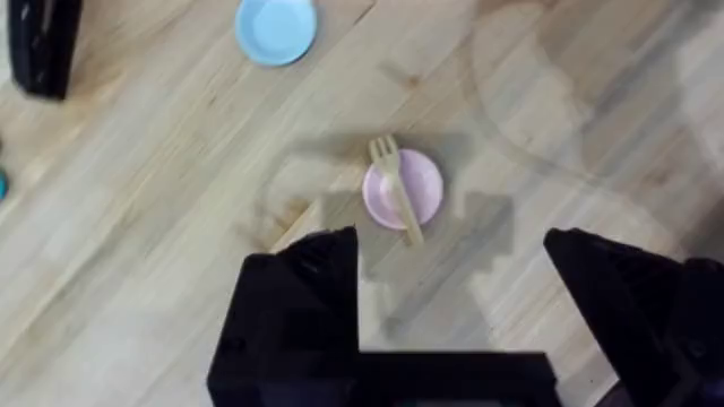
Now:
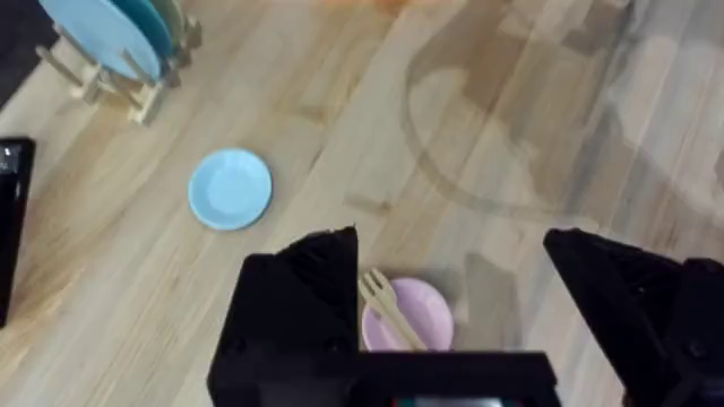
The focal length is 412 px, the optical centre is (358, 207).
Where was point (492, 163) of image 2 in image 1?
[529, 65]
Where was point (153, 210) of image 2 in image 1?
[201, 27]
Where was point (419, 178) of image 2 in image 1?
[454, 61]
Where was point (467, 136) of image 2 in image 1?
[515, 31]
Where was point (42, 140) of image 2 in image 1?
out of view
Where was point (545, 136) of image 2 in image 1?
[591, 51]
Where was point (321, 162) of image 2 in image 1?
[367, 20]
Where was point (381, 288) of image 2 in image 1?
[390, 154]
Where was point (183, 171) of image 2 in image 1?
out of view
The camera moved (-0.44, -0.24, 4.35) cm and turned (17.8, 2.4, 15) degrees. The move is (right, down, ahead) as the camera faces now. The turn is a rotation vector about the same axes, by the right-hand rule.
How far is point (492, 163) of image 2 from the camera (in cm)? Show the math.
Match in image 1: (529, 65)
Lens distortion: small
Without the rotation = (529, 65) rotated by (-17.8, -2.4, -15) degrees = (475, 165)
Disparity in x = 475 − 492 = -17 px
Pixels from centre = 475 − 358 = 117 px
Depth = (focal length × move right − pixels from centre × move ahead) ÷ disparity = (412 × (-0.44) − 117 × 4.35) ÷ (-17) = (-181.28 − 508.95) ÷ (-17) = -690.23 ÷ (-17) = 40.6 cm
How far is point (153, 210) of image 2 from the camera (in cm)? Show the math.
Match in image 1: (201, 27)
Lens distortion: small
Without the rotation = (201, 27) rotated by (-17.8, -2.4, -15) degrees = (169, 207)
Disparity in x = 169 − 153 = 16 px
Pixels from centre = 169 − 358 = -189 px
Depth = (focal length × move right − pixels from centre × move ahead) ÷ disparity = (412 × (-0.44) − (-189) × 4.35) ÷ 16 = (-181.28 − (-822.15)) ÷ 16 = 640.87 ÷ 16 = 40.1 cm
